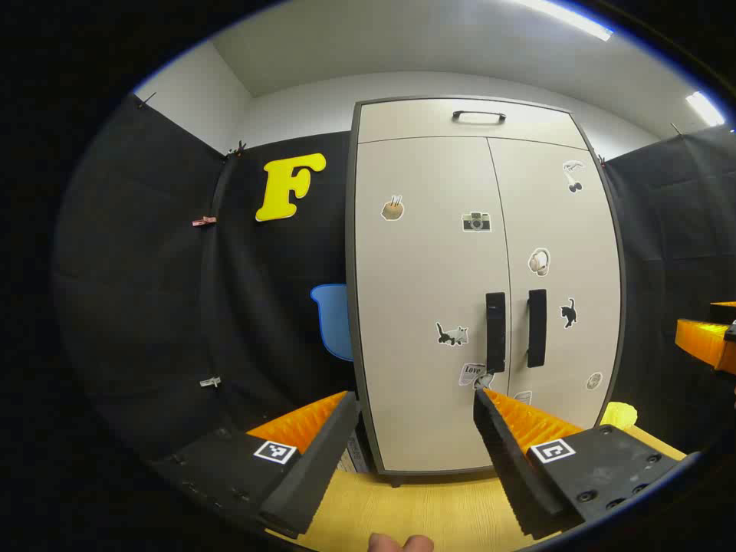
Seen from the camera, the spot at x=399, y=262 lies at a depth of 39.9 centimetres.
The spot at x=392, y=463 has a depth from the camera of 39.7 centimetres.
Along the camera's viewing axis, the spot at x=392, y=215 is 40.6 centimetres out.
